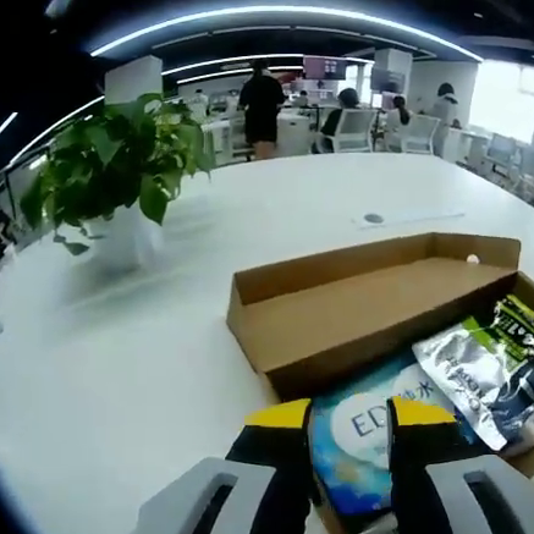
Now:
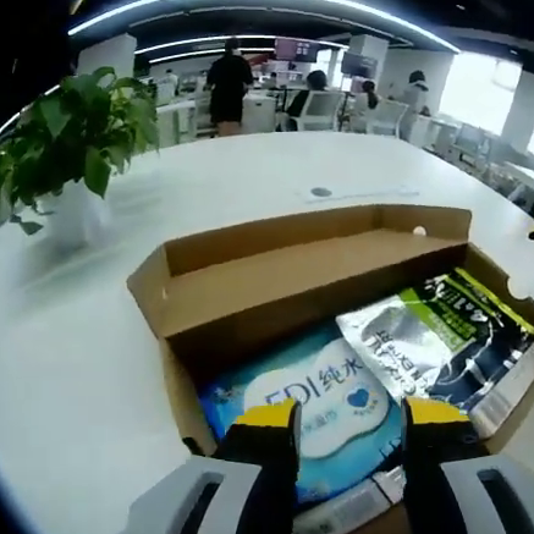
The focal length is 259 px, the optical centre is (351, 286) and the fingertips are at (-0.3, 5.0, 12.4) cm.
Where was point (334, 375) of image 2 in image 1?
[410, 397]
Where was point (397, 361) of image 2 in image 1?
[464, 382]
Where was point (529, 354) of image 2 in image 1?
out of view
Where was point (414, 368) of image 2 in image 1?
[478, 389]
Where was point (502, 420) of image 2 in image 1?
out of view
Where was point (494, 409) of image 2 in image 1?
out of view
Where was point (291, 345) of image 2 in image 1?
[372, 371]
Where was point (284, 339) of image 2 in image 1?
[365, 365]
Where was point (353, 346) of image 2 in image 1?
[427, 371]
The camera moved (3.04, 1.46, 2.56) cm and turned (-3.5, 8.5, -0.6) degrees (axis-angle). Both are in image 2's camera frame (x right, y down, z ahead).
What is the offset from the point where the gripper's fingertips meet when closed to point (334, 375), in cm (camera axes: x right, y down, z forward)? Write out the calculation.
Match in image 1: (410, 397)
Lens distortion: too large to triangulate
Estimated depth ≈ 17.9 cm
Right of the camera ≈ -1.3 cm
Down from the camera ≈ 6.5 cm
From the fingertips = (right, down, depth) − fingertips = (-1.3, 6.5, 17.9) − (-0.3, 5.0, 12.4) = (-1.0, 1.5, 5.5) cm
If I closed now, would that point be between the fingertips? no
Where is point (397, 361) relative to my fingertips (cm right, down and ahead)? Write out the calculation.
Match in image 1: (464, 382)
Lens distortion: too large to triangulate
Estimated depth ≈ 17.8 cm
Right of the camera ≈ 3.3 cm
Down from the camera ≈ 5.4 cm
From the fingertips = (right, down, depth) − fingertips = (3.3, 5.4, 17.8) − (-0.3, 5.0, 12.4) = (3.6, 0.4, 5.4) cm
If I closed now, would that point be between the fingertips? no
